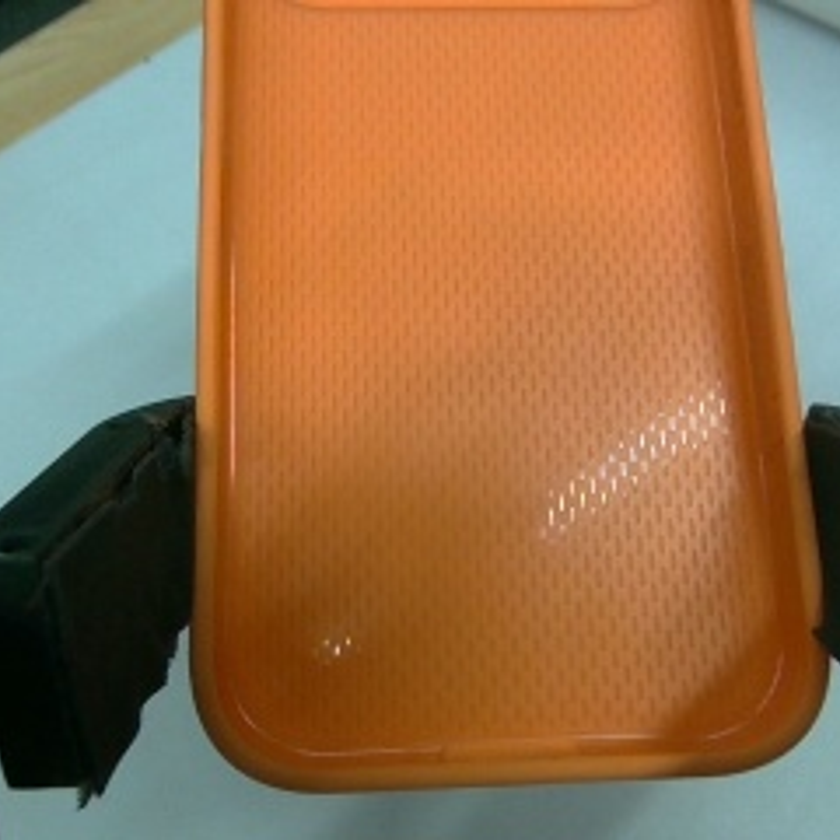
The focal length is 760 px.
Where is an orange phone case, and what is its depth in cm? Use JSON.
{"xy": [505, 579], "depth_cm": 8.8}
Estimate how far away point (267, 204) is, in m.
0.095
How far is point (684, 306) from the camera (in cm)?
9.3
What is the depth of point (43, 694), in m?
0.064
